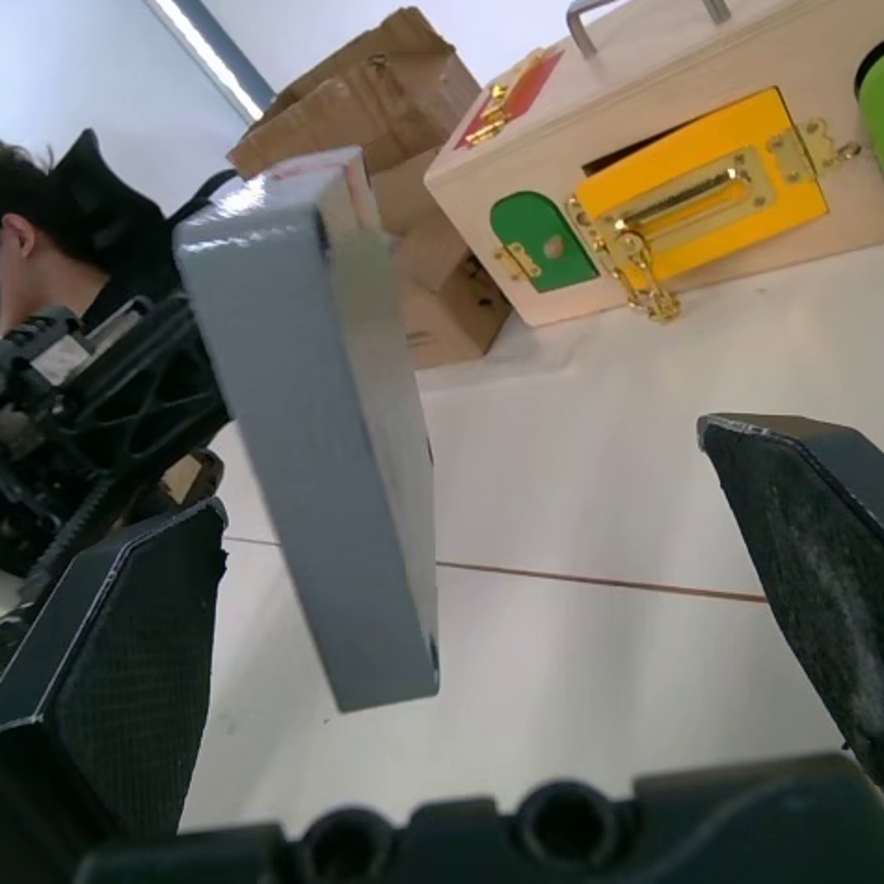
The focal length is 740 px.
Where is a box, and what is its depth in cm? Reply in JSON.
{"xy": [453, 308], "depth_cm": 47.9}
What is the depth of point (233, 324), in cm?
7.3
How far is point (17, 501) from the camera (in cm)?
14.8
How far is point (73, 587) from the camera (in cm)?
7.5
